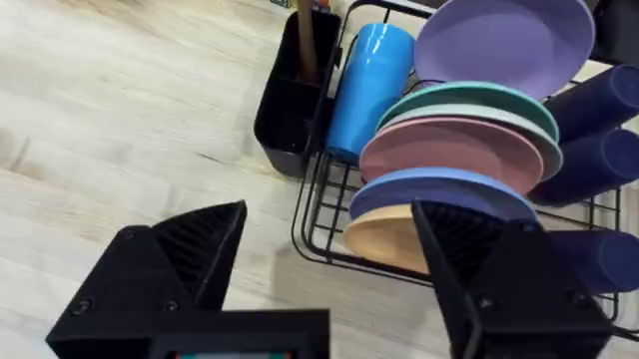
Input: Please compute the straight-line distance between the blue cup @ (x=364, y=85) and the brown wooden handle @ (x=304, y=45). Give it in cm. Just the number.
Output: 7.7
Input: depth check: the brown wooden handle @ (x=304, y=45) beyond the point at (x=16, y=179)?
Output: No
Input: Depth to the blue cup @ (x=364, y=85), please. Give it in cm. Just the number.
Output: 39.6
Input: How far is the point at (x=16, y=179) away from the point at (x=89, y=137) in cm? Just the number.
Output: 9.3
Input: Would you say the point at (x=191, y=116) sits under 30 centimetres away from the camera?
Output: No
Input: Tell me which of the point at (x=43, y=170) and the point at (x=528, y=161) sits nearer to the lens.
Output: point at (x=528, y=161)
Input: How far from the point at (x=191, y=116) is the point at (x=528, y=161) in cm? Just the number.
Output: 38.7
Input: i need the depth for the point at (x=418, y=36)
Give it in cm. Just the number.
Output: 40.0
